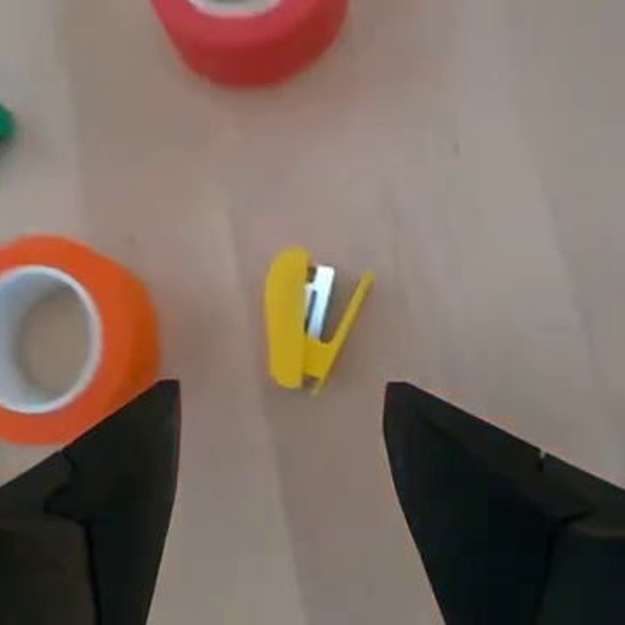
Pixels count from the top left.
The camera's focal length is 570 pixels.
Do I correct left or right to get aligned with the orange tape roll at [49, 337]? Return JSON.
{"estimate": "left"}

How much distance separates the camera from the orange tape roll at [49, 337] (cm)? Return JSON.
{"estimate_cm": 18.8}

Is the small yellow stapler at [308, 322] within a radius of 11 centimetres around the gripper fingertips? Return JSON.
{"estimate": true}

